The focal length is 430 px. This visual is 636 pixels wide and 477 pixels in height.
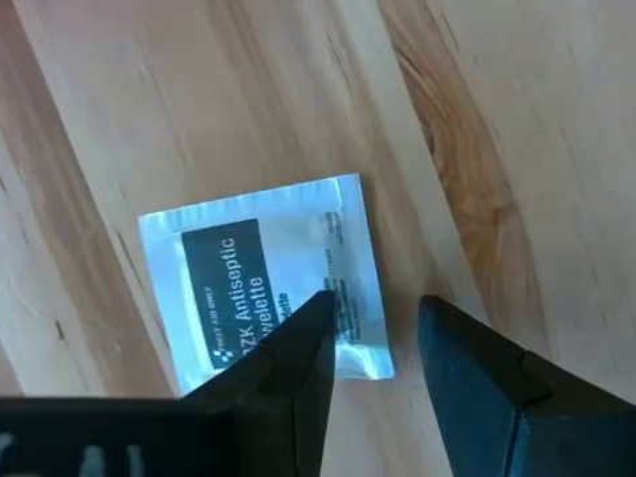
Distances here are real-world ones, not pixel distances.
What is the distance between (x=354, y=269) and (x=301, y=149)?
32 mm

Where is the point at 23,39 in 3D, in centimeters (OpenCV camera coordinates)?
(-7.7, -5.2, 11.7)

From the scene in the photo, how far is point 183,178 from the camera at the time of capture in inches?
4.43

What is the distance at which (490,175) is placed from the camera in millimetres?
98

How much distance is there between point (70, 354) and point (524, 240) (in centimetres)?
12.5

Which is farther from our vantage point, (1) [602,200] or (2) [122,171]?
(2) [122,171]

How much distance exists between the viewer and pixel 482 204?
0.326 feet

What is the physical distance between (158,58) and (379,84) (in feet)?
0.185

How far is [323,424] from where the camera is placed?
8.5 cm

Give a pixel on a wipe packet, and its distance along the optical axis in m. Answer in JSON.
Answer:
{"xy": [266, 281], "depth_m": 0.111}

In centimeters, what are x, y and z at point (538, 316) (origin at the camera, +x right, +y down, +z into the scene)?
(5.3, 1.9, 9.9)

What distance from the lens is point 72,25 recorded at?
114 mm

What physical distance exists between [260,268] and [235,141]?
0.107 feet

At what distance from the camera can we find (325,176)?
4.16 inches

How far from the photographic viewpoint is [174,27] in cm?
10.9

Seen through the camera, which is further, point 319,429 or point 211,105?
point 211,105

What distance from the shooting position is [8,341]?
0.127 m
